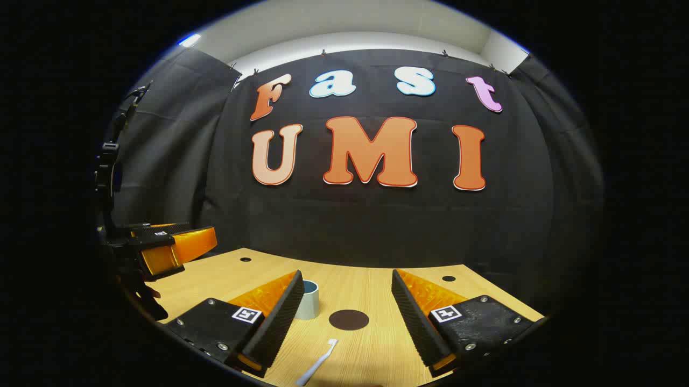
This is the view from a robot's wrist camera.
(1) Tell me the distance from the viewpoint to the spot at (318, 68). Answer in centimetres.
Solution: 72.5 cm.
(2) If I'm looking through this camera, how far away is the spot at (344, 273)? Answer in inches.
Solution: Around 24.3 in.
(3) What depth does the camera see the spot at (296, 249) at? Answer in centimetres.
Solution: The camera is 76.7 cm from the spot at (296, 249).
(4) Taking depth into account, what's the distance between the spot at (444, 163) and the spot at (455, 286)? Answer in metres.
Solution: Looks like 0.514 m.
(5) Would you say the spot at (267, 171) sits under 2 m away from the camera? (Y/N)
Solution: Y
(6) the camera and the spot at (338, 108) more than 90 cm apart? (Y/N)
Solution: N
